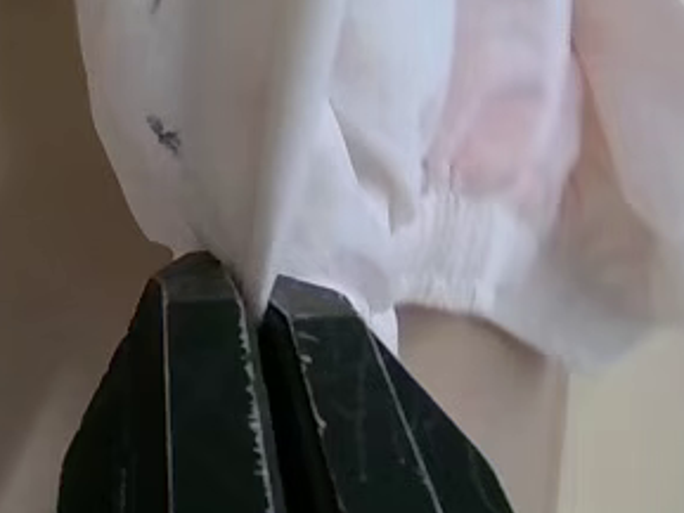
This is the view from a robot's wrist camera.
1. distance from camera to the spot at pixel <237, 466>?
6.3 cm
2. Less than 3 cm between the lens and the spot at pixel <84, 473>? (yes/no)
No
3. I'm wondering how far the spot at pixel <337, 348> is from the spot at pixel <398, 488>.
1.3 cm
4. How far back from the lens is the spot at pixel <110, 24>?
8.6 cm
